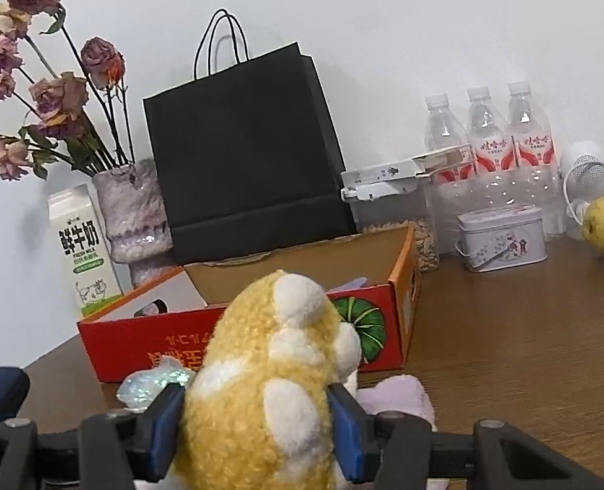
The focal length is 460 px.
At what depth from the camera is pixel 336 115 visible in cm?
67.5

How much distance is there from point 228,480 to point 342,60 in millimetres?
651

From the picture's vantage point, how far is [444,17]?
599 mm

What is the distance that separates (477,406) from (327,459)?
199 mm

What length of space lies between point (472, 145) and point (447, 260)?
161mm

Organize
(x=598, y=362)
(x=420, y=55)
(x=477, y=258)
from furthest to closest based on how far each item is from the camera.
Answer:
1. (x=420, y=55)
2. (x=477, y=258)
3. (x=598, y=362)

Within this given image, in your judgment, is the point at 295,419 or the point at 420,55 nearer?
the point at 295,419

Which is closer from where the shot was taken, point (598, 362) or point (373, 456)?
point (373, 456)

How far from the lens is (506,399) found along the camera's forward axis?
0.266 m

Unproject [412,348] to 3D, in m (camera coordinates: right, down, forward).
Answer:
(0.095, 0.086, 0.378)

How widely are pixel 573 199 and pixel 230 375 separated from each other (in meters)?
0.599

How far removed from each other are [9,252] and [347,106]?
0.796 meters

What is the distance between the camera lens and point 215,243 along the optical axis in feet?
2.094

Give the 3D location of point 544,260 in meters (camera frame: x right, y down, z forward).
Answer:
(0.302, 0.014, 0.515)

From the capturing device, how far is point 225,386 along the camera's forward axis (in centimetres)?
11.5

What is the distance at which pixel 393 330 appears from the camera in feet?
1.111

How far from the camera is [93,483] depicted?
0.202 feet

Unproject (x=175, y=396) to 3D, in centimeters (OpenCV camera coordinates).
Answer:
(-3.4, 4.0, 11.5)

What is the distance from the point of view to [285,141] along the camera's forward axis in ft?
1.910

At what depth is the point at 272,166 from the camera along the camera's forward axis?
595mm

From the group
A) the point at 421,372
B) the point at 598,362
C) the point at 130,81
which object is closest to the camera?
the point at 598,362

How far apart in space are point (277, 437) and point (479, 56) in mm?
651

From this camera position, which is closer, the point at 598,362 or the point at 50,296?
the point at 598,362
